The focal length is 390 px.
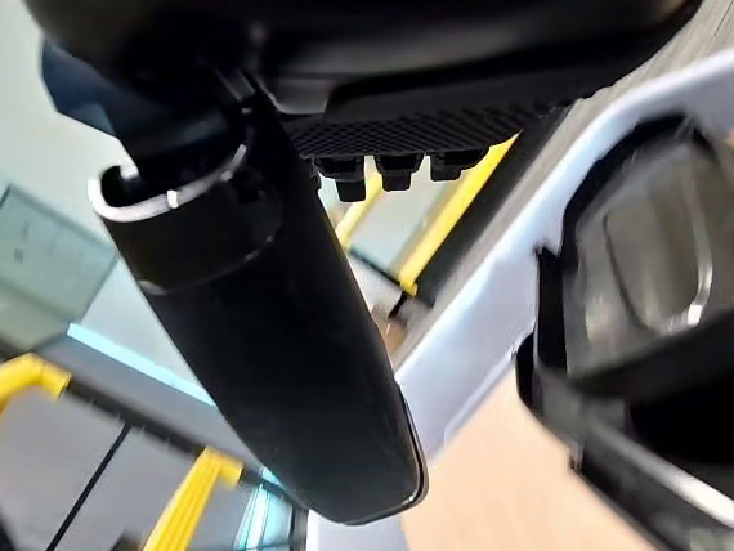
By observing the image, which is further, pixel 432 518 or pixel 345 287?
pixel 432 518

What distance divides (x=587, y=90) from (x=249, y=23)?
4.5 centimetres

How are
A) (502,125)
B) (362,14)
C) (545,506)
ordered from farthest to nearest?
(545,506)
(502,125)
(362,14)

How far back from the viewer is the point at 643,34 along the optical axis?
1.84 inches

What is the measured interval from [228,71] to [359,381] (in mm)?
51

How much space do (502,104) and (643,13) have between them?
0.058 feet

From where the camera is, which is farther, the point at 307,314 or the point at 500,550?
the point at 500,550

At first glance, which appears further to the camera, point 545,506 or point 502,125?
point 545,506

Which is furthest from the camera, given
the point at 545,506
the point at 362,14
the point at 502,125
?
the point at 545,506

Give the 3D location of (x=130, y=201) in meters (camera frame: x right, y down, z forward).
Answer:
(-0.031, -0.010, 0.051)

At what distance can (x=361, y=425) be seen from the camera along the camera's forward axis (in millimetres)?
74

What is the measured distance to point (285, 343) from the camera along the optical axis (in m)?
0.060

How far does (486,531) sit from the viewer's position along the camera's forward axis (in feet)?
0.955

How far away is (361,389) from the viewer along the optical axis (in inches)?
2.74

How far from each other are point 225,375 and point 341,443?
2.9 centimetres

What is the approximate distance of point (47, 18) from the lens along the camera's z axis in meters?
0.040

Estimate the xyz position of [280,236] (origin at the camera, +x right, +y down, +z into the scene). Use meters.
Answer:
(-0.012, -0.005, 0.053)

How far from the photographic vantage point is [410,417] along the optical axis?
94mm

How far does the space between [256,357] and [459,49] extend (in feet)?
0.163

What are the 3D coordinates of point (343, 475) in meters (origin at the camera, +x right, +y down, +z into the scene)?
(-0.005, 0.043, 0.081)

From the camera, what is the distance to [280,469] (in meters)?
0.076

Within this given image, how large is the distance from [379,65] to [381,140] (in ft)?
0.072

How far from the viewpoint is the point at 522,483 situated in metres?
0.289
